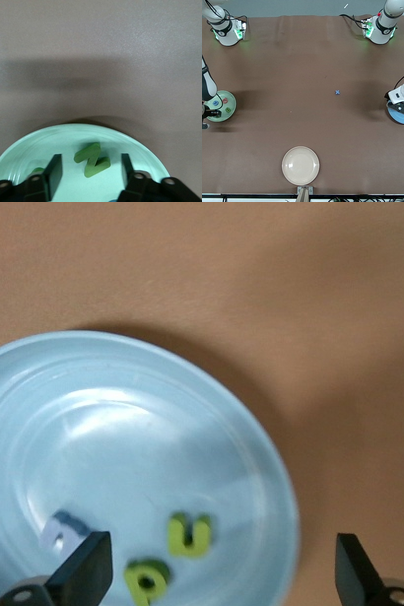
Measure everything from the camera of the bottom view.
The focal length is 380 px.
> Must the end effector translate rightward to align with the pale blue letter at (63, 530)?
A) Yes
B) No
B
